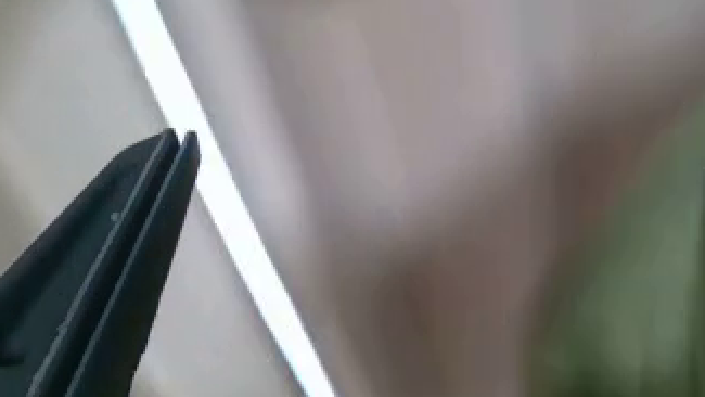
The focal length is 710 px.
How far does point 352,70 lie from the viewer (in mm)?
417

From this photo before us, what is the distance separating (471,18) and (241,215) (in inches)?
6.90

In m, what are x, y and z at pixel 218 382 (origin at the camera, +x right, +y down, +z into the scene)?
(-0.095, 0.130, 0.506)

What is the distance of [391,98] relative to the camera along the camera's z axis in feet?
1.419

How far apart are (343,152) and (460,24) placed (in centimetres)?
10.4

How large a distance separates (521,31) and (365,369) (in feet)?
0.867

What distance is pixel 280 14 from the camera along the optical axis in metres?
0.374

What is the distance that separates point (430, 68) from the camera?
42.2cm

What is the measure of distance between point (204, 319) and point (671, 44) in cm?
36.1

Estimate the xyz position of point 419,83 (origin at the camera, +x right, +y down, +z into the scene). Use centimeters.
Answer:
(4.1, -7.1, 42.8)

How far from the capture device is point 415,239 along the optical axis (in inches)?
19.65

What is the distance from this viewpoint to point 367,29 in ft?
1.323

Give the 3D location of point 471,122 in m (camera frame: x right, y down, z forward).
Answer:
(0.078, -0.050, 0.450)

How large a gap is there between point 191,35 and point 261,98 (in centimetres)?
4.9

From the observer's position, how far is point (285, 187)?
0.395 m

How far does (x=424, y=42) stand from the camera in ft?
1.350

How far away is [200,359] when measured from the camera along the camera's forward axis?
1.605 ft

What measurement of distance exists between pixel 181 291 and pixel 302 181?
10.9cm
